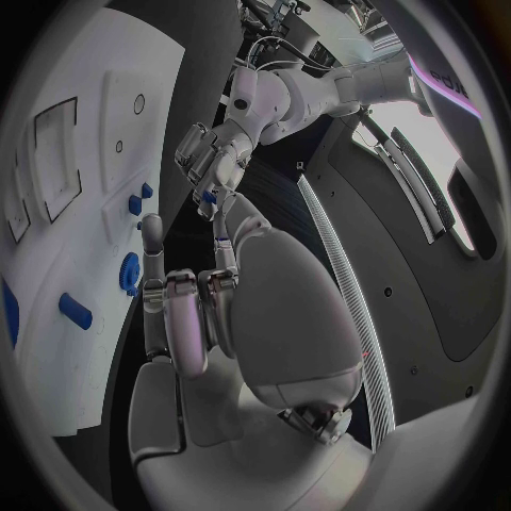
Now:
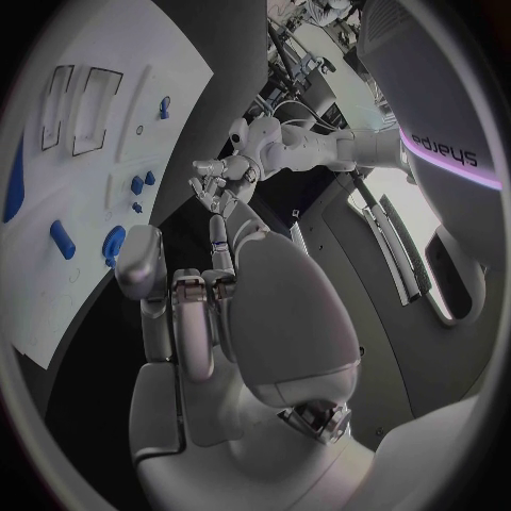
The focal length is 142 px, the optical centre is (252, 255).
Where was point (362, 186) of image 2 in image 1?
[369, 122]
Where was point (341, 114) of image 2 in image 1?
[326, 50]
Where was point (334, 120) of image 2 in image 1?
[321, 58]
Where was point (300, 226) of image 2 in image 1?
[307, 177]
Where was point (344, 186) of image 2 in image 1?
[346, 123]
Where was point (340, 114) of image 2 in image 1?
[325, 50]
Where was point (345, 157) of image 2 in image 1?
[348, 97]
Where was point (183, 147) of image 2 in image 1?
[173, 141]
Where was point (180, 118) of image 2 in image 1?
[161, 111]
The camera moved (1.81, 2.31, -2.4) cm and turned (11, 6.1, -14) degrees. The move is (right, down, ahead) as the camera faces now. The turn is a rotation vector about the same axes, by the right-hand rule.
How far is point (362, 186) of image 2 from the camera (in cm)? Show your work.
Match in image 1: (369, 122)
Lens distortion: too large to triangulate
Estimated depth ~ 50.3 cm
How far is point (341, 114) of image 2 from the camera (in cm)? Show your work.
Match in image 1: (326, 50)
Lens distortion: too large to triangulate
Estimated depth ~ 195.7 cm
